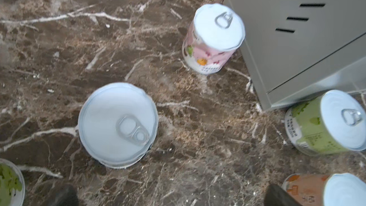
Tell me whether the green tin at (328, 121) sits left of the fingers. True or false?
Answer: False.
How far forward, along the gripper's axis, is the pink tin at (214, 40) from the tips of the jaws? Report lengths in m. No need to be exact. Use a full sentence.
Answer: Moving straight along its axis, the tool tip reaches the level of the pink tin at (214, 40) after 0.19 metres.
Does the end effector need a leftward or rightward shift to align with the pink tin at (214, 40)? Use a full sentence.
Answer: To bring the tool in line with the pink tin at (214, 40), nudge it right.
